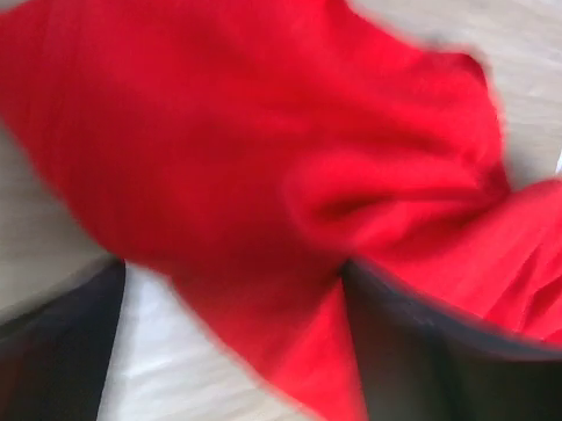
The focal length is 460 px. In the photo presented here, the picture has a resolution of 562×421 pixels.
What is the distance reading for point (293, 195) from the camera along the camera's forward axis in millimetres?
152

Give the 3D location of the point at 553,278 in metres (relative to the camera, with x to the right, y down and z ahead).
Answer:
(0.172, 0.043, 0.301)

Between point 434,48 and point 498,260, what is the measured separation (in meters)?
0.109

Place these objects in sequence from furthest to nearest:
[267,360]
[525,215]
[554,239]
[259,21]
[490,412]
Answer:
[554,239], [525,215], [267,360], [259,21], [490,412]

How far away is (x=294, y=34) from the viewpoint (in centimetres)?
15.0

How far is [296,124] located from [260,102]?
1.6 centimetres

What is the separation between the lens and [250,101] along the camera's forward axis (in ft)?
0.486

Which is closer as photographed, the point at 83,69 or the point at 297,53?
the point at 83,69

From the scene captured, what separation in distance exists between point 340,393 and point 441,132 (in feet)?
0.383

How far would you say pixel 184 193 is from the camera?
0.455 ft

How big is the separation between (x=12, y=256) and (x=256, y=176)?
0.078 meters

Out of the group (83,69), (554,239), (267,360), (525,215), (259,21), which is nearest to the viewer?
(83,69)

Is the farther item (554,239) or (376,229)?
(554,239)

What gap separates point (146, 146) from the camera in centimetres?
13.2

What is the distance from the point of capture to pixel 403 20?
0.201m

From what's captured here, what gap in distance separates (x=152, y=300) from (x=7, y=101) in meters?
0.082

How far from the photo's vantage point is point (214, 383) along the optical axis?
18.9cm

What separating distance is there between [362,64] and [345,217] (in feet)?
0.190

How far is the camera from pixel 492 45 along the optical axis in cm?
24.5

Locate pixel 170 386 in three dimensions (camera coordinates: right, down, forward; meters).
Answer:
(-0.044, 0.069, 0.176)

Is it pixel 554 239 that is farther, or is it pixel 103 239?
pixel 554 239

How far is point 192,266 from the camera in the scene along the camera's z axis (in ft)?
0.476

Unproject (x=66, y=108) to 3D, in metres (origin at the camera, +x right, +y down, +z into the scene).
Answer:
(-0.058, -0.028, 0.119)
